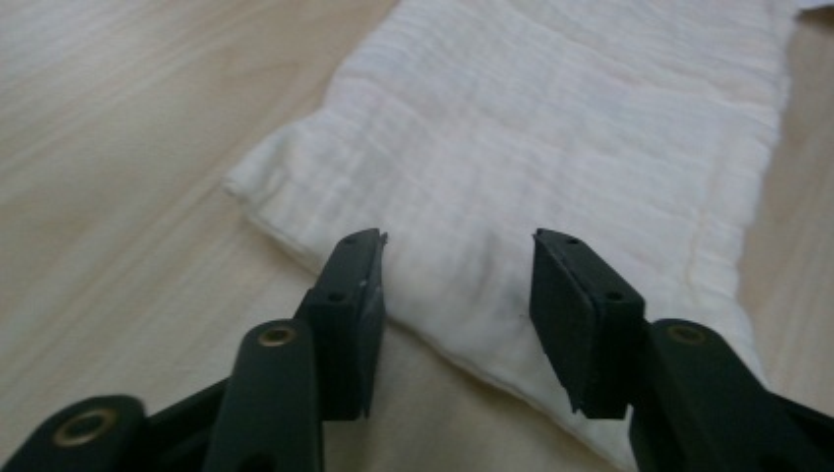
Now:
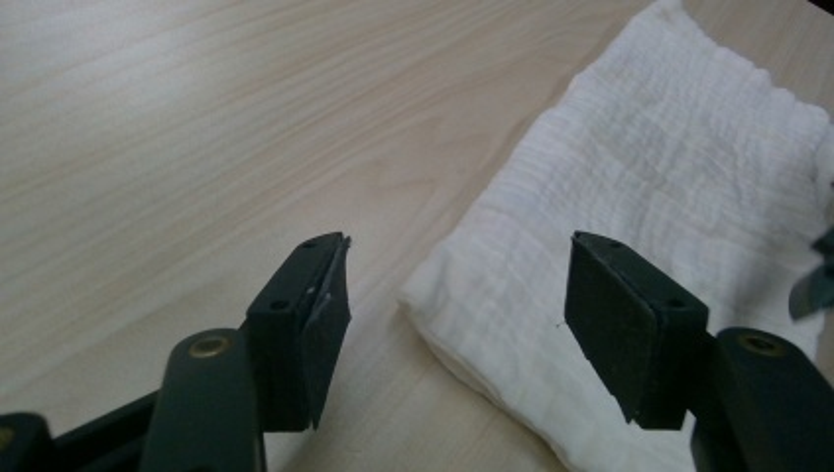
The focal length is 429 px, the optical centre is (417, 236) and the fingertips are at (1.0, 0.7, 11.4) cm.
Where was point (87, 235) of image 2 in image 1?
out of view
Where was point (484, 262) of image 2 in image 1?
[336, 134]
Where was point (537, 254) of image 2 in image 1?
[407, 121]
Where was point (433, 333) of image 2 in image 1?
[265, 221]
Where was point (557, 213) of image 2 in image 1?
[432, 72]
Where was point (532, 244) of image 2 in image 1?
[399, 110]
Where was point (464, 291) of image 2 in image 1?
[308, 170]
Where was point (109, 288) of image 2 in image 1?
out of view
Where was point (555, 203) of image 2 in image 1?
[431, 61]
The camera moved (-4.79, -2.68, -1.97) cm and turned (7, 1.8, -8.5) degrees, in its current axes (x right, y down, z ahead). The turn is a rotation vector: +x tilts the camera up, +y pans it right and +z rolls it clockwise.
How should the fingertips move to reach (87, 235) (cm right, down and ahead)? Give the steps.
Match in image 1: out of view, so can't triangulate
Estimated depth ~ 13.6 cm
Right of the camera = (x - centre x) * depth / focal length = (87 - 417) * 13.6 / 429 = -10.5 cm
Down from the camera = (y - centre y) * depth / focal length = (235 - 236) * 13.6 / 429 = 0.0 cm
From the fingertips = (right, down, depth) - fingertips = (-10.5, 0.0, 13.6) - (1.0, 0.7, 11.4) = (-11.5, -0.7, 2.2) cm
Is that point where the fingertips would close? no
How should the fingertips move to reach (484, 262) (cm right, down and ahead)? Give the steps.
Match in image 1: (336, 134)
Lens distortion: small
With the camera's turn undone = (336, 134) rotated by (-7, -1.8, 8.5) degrees = (336, 176)
Parallax in x = 336 - 484 = -148 px
Pixels from centre = 336 - 417 = -81 px
Depth = (focal length * move right - pixels from centre * move ahead) / parallax = (429 * (-4.79) - (-81) * (-1.97)) / (-148) = (-2054.91 - 159.57) / (-148) = -2214.48 / (-148) = 15.0 cm
Right of the camera = (x - centre x) * depth / focal length = (484 - 417) * 15.0 / 429 = 2.3 cm
Down from the camera = (y - centre y) * depth / focal length = (262 - 236) * 15.0 / 429 = 0.9 cm
From the fingertips = (right, down, depth) - fingertips = (2.3, 0.9, 15.0) - (1.0, 0.7, 11.4) = (1.3, 0.2, 3.6) cm
Is that point where the fingertips would close? no
